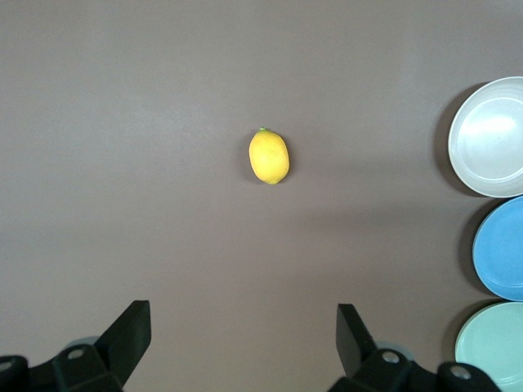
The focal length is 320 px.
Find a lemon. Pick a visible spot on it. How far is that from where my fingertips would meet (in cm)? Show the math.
Where the fingertips would meet: pixel (244, 319), depth ≈ 16.4 cm
Lemon: pixel (267, 149), depth ≈ 49.5 cm
Ahead = object depth - fingertip depth = 49.5 - 16.4 = 33.1 cm
Right of the fingertips ≈ 1.6 cm
Down from the fingertips ≈ -14.1 cm
Distance = √(ahead² + right² + down²) = √(33.1² + 1.6² + (-14.1)²) = 36.0 cm
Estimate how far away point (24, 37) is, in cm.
51.9
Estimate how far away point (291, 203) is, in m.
0.564
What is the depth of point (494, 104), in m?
0.522
